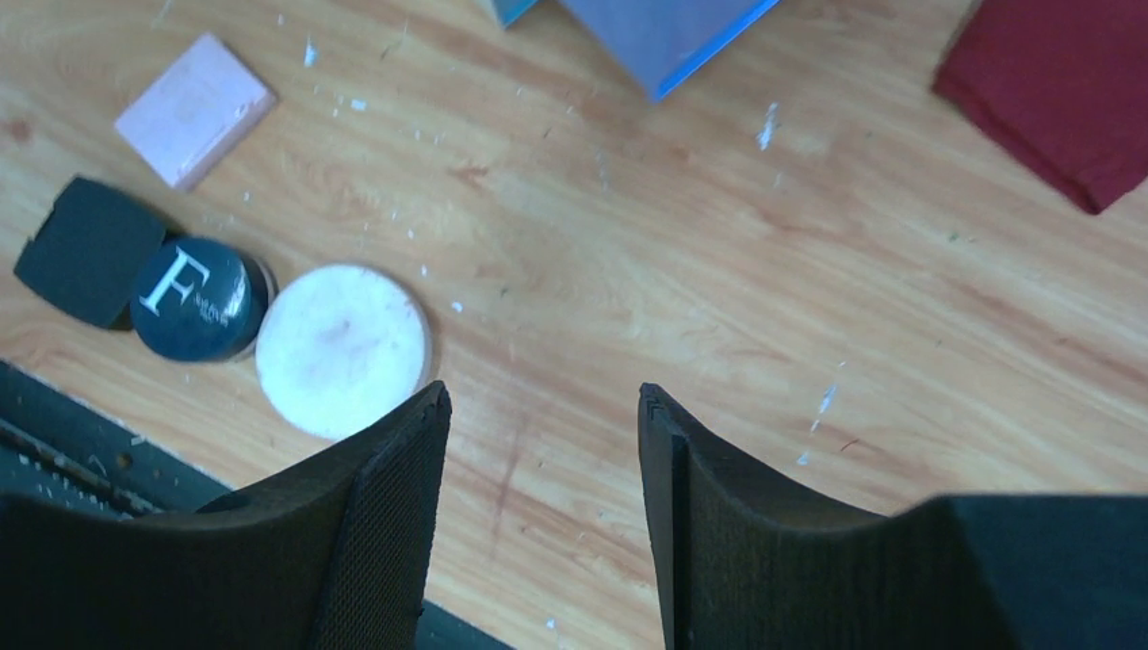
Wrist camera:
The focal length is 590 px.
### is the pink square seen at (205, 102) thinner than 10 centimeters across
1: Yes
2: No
1: Yes

